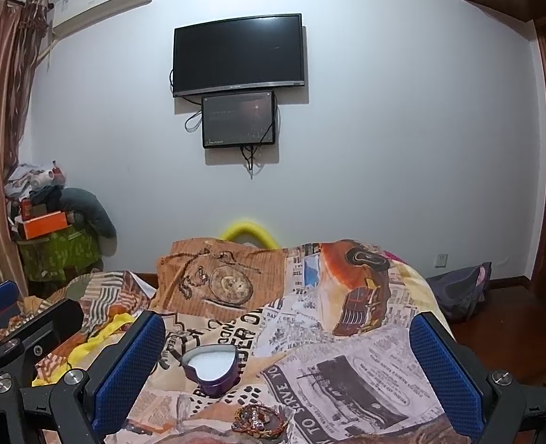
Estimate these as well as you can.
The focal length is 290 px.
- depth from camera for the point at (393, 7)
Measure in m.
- 1.27 m.
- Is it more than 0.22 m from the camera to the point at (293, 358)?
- Yep.
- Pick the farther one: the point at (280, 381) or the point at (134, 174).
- The point at (134, 174).
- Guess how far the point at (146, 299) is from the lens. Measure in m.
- 1.08 m.
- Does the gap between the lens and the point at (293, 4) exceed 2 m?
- Nope.
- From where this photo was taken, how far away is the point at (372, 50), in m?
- 1.36 m.
